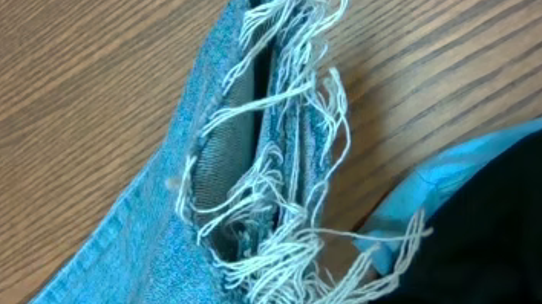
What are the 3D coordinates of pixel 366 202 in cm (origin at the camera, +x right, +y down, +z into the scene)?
(4.9, 2.6, 25.3)

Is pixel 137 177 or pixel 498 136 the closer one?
pixel 498 136

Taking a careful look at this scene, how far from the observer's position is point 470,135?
0.239m

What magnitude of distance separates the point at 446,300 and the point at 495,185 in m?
0.055

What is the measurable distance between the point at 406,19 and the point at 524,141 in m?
0.080

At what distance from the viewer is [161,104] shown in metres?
0.284

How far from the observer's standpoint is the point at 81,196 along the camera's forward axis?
0.981 feet

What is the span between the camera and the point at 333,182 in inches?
10.15

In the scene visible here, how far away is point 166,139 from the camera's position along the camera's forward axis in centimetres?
27.8

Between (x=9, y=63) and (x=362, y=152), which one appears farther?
(x=9, y=63)

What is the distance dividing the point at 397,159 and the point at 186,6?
0.467 feet

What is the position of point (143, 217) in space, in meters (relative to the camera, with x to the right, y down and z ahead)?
(-0.073, 0.038, 0.282)

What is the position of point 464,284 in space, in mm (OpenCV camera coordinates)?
(84, 58, 215)

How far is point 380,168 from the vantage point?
0.251 m

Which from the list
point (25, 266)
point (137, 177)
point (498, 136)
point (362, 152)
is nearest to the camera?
point (498, 136)

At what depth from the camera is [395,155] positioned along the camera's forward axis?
24.9 centimetres

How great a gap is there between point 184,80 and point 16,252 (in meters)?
0.160

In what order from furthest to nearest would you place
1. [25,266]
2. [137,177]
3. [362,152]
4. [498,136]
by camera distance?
1. [25,266]
2. [137,177]
3. [362,152]
4. [498,136]

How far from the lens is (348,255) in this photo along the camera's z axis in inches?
10.01

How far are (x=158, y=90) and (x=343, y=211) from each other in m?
0.124

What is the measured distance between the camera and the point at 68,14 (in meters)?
0.301

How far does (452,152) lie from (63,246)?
0.762ft
